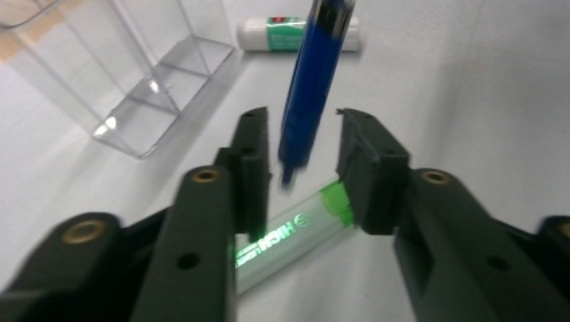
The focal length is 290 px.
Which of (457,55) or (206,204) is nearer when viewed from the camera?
(206,204)

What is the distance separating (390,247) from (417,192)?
0.090 meters

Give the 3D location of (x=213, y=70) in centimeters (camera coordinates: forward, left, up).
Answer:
(24.1, 6.0, 7.5)

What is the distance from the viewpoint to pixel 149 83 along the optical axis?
0.607 feet

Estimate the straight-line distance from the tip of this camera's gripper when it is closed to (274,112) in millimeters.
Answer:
109

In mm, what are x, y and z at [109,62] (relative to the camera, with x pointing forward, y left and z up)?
(155, 94, 53)

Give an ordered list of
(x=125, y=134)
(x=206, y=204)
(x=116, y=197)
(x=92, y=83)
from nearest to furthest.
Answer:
(x=206, y=204) < (x=92, y=83) < (x=116, y=197) < (x=125, y=134)

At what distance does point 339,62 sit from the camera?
23.0cm

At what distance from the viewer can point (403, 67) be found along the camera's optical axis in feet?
0.723

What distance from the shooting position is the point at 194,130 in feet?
0.687

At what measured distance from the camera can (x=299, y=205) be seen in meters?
0.158

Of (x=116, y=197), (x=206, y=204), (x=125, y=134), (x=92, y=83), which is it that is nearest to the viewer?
(x=206, y=204)

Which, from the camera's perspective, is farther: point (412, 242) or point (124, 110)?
point (124, 110)

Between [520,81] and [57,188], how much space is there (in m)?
0.328

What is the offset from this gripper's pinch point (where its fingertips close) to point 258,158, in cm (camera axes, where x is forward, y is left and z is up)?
(-2.4, 1.2, -0.4)

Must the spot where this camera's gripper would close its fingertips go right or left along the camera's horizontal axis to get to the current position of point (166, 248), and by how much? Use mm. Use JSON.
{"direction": "left", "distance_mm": 28}

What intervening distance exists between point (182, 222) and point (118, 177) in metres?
0.158

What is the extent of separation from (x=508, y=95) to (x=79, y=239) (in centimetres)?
24.5

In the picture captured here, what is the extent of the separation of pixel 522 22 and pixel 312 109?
25.0 cm

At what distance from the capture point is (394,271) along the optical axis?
0.146m

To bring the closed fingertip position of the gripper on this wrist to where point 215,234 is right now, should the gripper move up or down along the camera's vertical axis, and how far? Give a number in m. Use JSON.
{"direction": "down", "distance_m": 0.020}

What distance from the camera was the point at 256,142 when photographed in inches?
3.47

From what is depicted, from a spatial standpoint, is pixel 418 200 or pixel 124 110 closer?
pixel 418 200

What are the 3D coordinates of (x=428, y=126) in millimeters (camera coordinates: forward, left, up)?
(190, -93, 23)

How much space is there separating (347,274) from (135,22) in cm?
17.7

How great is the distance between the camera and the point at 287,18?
8.92 inches

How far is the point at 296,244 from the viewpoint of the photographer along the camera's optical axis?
147mm
